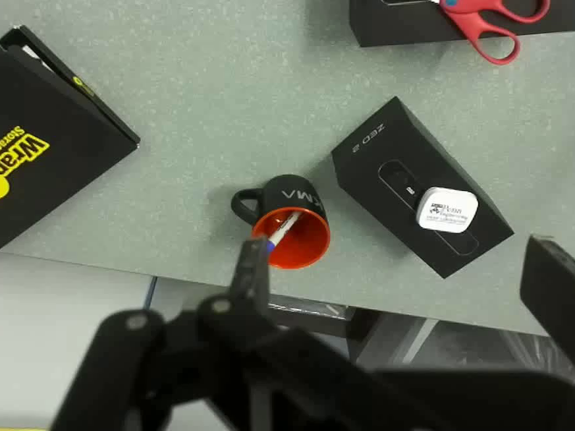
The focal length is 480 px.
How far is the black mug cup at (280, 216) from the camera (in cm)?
57.0
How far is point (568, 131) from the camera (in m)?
0.580
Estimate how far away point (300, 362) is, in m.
0.089
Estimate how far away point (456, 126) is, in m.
0.569
